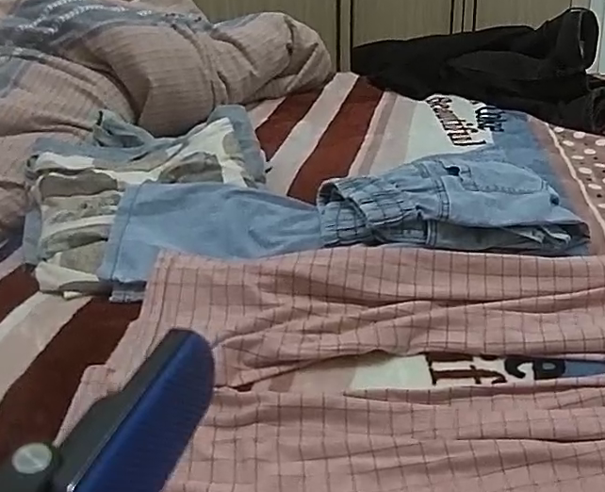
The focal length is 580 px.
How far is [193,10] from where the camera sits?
134.8 centimetres

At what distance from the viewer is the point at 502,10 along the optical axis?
6.243 ft

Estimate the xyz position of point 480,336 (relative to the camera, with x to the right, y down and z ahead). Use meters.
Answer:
(0.142, 0.077, 0.456)

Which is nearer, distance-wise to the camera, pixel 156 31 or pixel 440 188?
pixel 440 188

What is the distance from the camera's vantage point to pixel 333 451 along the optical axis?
0.37m

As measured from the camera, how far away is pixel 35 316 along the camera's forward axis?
0.54 meters

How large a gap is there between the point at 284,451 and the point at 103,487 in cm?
31.5

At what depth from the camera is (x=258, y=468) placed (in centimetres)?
36.6

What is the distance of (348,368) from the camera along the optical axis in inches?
17.96

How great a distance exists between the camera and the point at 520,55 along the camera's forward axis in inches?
40.21

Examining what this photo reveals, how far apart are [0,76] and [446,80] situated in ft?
2.81

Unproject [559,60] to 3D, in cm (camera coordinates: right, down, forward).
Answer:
(45.7, -33.4, 93.3)

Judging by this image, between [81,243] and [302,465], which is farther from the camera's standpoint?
[81,243]

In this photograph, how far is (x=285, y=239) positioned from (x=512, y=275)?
0.784 ft

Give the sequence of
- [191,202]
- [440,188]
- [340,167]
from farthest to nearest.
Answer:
1. [340,167]
2. [191,202]
3. [440,188]

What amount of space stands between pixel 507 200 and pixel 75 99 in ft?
2.14

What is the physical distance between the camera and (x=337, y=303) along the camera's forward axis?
0.53 m
